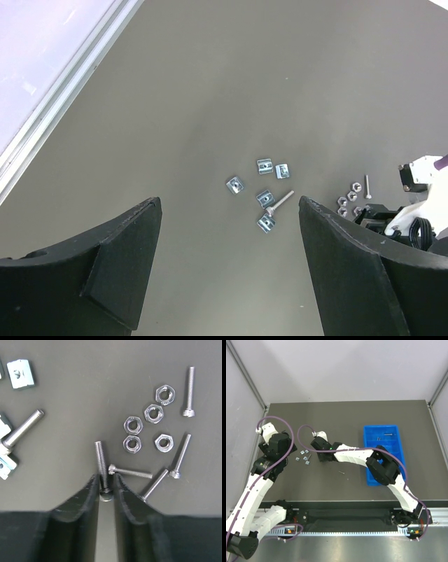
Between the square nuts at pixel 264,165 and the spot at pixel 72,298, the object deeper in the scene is the square nuts at pixel 264,165.
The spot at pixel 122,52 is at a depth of 39.3 cm.
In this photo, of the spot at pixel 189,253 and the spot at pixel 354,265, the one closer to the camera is the spot at pixel 354,265.
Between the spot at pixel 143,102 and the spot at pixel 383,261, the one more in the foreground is the spot at pixel 383,261.
